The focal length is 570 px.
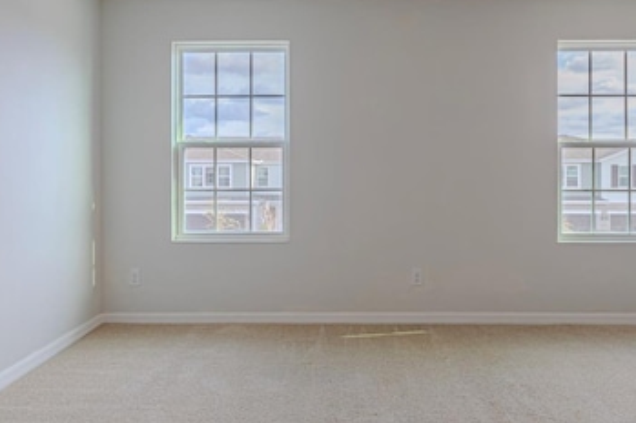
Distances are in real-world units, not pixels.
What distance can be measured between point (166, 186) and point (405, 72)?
1966 mm

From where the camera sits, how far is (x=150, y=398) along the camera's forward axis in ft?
9.35

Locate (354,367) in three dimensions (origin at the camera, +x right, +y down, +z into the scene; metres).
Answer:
(0.21, 0.87, 3.29)

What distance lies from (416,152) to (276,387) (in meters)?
2.02

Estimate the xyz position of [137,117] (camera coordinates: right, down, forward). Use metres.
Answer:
(-1.35, -0.71, 4.19)

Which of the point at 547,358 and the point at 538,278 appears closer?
the point at 547,358

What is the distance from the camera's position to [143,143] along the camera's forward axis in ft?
13.8

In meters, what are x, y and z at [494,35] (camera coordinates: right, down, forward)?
(1.30, -1.30, 4.09)

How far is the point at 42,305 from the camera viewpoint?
342cm

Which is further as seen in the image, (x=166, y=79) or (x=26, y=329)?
(x=166, y=79)

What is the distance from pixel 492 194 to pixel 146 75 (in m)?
2.71

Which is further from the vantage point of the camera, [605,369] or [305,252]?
[305,252]

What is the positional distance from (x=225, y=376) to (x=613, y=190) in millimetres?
3118

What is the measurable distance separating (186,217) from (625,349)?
3112 mm

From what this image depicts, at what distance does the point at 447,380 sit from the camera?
308 cm

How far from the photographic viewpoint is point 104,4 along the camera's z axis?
4127 mm

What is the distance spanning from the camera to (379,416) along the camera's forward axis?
8.61ft

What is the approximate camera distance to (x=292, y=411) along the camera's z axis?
269 centimetres

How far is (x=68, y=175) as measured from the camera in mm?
3702

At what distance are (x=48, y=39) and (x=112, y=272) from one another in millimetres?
1751

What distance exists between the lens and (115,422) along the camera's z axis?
2.59 m
